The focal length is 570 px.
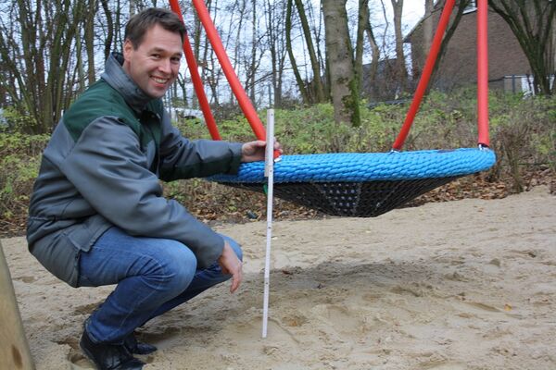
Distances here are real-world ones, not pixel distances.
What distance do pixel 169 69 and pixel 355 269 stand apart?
1.70 m

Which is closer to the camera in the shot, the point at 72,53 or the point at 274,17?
the point at 72,53

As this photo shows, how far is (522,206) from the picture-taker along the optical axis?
15.6ft

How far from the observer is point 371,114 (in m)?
8.75

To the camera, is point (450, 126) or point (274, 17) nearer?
point (450, 126)

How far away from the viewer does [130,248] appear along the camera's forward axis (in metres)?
1.78

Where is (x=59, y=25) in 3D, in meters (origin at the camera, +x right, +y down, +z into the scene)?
(-3.52, -2.58, 9.16)

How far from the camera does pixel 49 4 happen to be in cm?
916

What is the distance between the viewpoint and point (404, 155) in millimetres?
2197

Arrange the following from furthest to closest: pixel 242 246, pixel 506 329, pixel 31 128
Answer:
pixel 31 128
pixel 242 246
pixel 506 329

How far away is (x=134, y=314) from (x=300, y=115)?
7.55 metres

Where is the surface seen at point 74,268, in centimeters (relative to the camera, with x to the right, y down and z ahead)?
(-65, 27, 183)

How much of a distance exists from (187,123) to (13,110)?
9.59 ft

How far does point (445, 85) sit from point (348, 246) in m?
16.4

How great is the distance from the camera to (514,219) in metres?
4.30

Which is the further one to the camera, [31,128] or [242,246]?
[31,128]

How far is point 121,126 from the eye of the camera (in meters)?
1.75

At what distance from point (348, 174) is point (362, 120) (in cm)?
572

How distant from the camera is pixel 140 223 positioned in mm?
1724

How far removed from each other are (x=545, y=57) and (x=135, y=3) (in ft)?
26.2

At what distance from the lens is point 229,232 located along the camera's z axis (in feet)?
15.5

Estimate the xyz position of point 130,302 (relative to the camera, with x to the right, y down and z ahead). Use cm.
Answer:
(-48, 38, 183)

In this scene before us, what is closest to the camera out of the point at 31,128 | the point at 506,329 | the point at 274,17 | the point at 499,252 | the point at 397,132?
the point at 506,329
